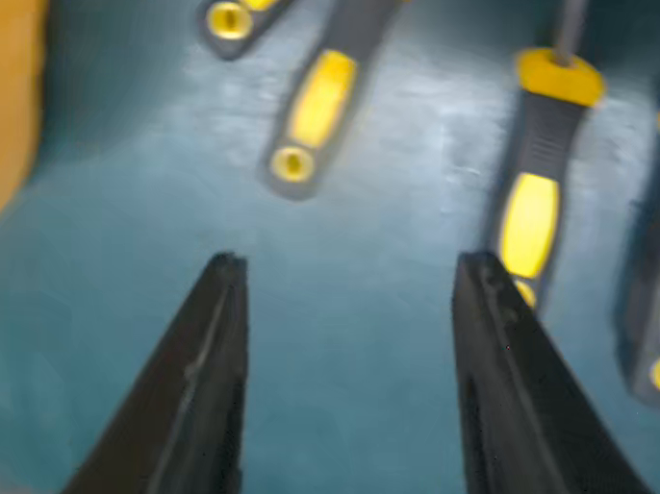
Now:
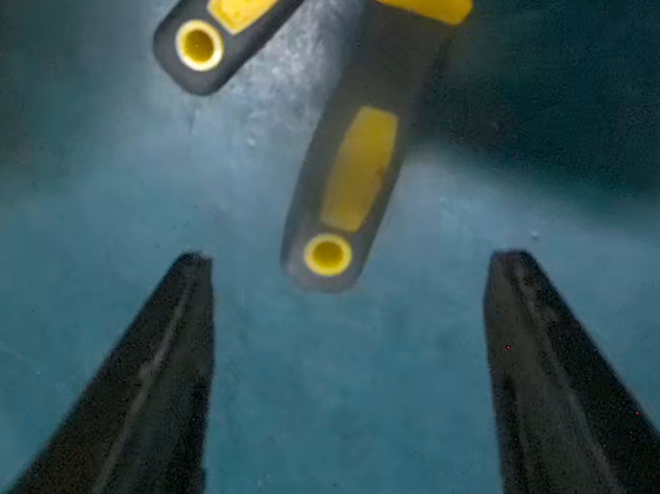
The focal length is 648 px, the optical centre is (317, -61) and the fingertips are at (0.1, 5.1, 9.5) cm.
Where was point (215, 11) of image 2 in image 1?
out of view
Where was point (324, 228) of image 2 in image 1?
[291, 142]
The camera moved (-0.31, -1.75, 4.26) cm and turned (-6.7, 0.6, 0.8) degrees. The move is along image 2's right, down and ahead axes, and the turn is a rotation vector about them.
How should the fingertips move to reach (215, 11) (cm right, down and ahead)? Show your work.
Match in image 1: out of view, so can't triangulate
Depth ≈ 10.3 cm
Right of the camera = (x - centre x) × depth / focal length = (215 - 317) × 10.3 / 648 = -1.6 cm
Down from the camera = (y - centre y) × depth / focal length = (11 - (-61)) × 10.3 / 648 = 1.1 cm
Offset = (right, down, depth) - fingertips = (-1.6, 1.1, 10.3) - (0.1, 5.1, 9.5) = (-1.7, -4.0, 0.8) cm
If I closed now, would that point be between the fingertips? no
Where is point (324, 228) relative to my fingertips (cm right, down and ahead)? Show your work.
Match in image 1: (291, 142)
Lens distortion: small
Without the rotation = (291, 142) rotated by (6.7, -0.6, -0.8) degrees = (287, 62)
Parallax in y = 62 - 228 = -166 px
Pixels from centre = 62 - (-61) = 123 px
Depth = (focal length × move down - pixels from centre × move ahead) / parallax = (648 × (-1.75) - 123 × 4.26) / (-166) = (-1134 - 523.98) / (-166) = -1657.98 / (-166) = 10.0 cm
Right of the camera ≈ 0.1 cm
Down from the camera ≈ 4.1 cm
Offset = (right, down, depth) - fingertips = (0.1, 4.1, 10.0) - (0.1, 5.1, 9.5) = (0.0, -1.0, 0.5) cm
If I closed now, would that point be between the fingertips? maybe
